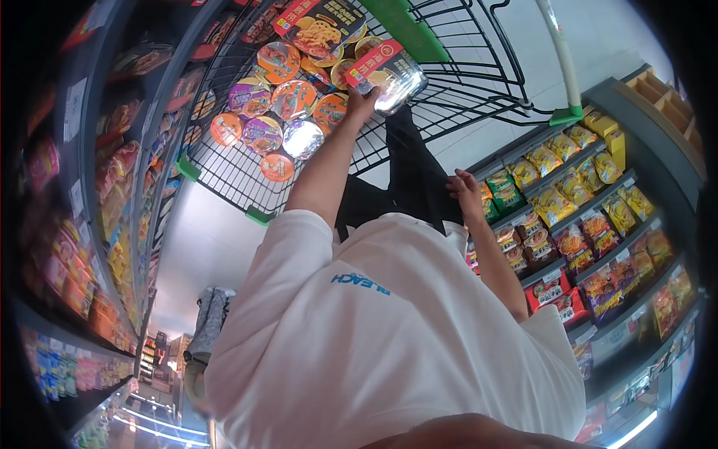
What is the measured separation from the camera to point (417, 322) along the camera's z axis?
218 mm

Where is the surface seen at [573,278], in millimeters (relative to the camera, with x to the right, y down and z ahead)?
(972, 186, 700)

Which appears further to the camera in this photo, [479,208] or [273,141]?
[273,141]

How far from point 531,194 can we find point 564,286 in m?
0.57

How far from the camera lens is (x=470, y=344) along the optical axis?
8.60 inches

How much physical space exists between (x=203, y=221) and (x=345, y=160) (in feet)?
5.92

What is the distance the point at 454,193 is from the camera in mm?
576

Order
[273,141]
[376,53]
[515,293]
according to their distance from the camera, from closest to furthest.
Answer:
[515,293], [376,53], [273,141]

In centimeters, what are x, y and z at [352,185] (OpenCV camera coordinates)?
(-2.5, -18.5, 80.1)

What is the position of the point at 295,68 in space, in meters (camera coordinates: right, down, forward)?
(-0.177, -0.464, 0.488)

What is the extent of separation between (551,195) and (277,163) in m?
1.33

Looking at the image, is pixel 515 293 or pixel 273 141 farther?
pixel 273 141

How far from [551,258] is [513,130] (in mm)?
859

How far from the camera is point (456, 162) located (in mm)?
1297

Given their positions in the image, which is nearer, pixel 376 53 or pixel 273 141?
pixel 376 53

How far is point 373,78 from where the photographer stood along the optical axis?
478 mm

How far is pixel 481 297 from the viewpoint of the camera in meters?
0.27

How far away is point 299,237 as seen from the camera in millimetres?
293

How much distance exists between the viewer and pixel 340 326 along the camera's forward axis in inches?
8.41

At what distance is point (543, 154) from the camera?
0.97 meters

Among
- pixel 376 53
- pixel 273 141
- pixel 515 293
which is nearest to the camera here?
pixel 515 293

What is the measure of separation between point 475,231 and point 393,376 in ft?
1.40

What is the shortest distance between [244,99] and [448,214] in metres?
0.65
